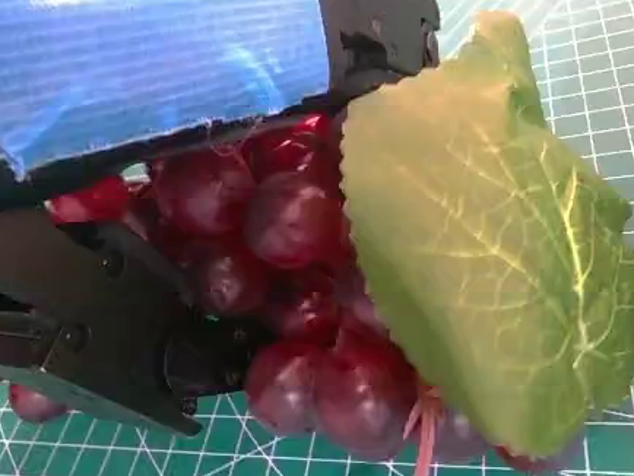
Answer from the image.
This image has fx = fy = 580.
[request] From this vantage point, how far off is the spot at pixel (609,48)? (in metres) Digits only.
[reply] 0.190
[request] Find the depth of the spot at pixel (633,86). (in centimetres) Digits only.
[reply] 17.2
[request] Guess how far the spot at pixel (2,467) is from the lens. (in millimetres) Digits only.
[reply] 154
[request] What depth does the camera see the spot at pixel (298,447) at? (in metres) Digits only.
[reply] 0.127
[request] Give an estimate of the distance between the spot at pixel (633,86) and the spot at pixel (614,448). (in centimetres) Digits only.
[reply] 11.6
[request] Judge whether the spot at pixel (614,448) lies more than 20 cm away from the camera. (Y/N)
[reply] N
